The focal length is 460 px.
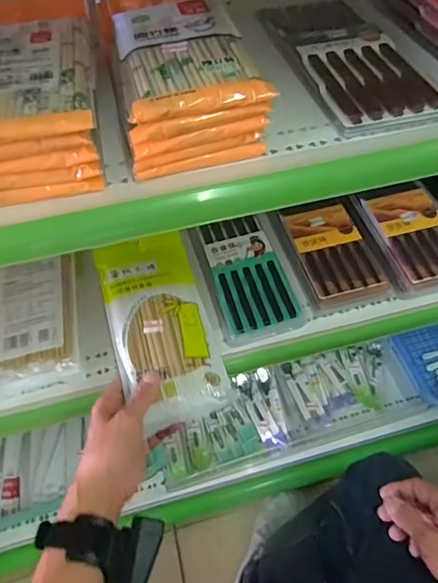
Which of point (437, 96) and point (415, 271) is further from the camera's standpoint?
point (415, 271)

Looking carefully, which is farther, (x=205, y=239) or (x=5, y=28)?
(x=205, y=239)

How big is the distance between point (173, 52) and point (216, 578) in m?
1.017

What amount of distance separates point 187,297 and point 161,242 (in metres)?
0.105

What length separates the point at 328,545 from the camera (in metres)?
0.687

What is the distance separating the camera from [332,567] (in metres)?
0.686

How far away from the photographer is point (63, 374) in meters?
0.637

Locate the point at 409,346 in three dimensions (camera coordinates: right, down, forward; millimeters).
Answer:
(436, 122, 1082)

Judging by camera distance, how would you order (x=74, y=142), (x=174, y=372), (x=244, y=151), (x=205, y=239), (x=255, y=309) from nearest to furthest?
1. (x=74, y=142)
2. (x=244, y=151)
3. (x=174, y=372)
4. (x=255, y=309)
5. (x=205, y=239)

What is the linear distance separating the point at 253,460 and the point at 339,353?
0.291m

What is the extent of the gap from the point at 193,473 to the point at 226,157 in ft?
2.358

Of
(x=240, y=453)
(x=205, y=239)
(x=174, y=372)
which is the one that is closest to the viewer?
(x=174, y=372)

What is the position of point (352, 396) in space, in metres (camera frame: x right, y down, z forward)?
(0.278, 0.214, 1.004)

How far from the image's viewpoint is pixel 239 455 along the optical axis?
968 mm

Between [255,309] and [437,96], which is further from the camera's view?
[255,309]

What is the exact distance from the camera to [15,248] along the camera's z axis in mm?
853

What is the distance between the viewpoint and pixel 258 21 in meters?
0.565

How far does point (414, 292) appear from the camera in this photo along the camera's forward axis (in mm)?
667

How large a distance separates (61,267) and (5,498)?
497 millimetres

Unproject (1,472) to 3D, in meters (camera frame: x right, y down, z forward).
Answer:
(-0.415, 0.340, 0.950)

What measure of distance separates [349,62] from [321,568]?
2.214 ft

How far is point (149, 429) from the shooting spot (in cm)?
52.1

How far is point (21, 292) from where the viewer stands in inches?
27.06
